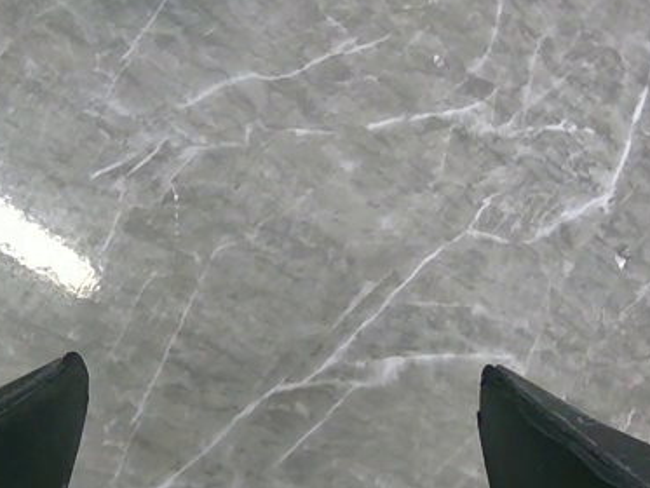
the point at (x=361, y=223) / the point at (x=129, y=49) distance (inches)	5.7
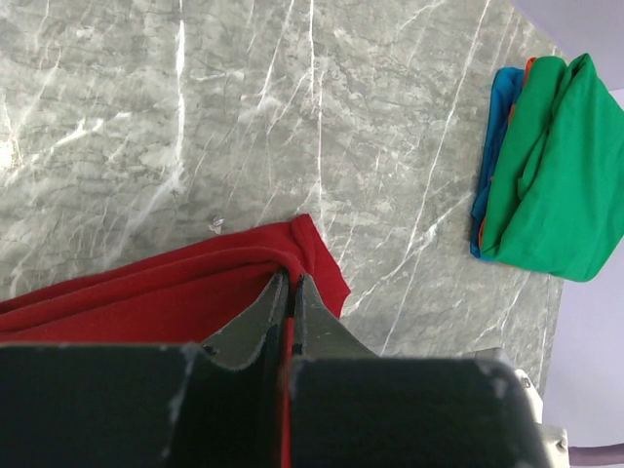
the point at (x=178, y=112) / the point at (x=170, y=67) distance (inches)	1.0
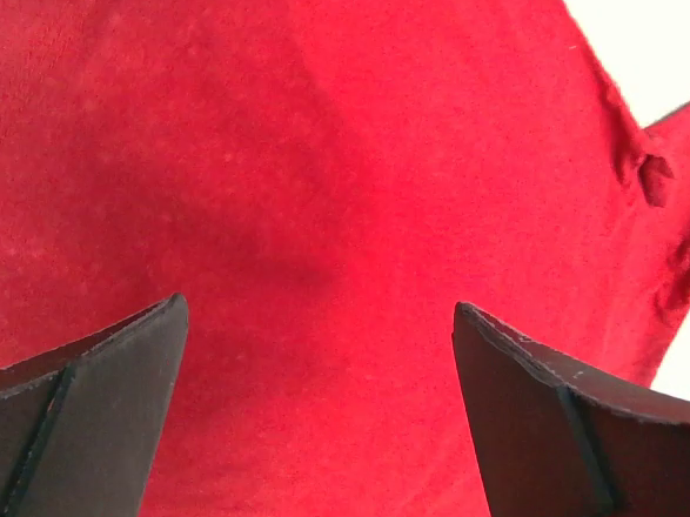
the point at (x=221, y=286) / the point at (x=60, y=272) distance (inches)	2.7
